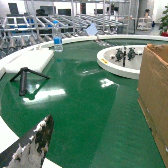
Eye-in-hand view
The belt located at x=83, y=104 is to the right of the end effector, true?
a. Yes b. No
b.
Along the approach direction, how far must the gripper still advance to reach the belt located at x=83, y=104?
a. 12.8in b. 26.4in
a.
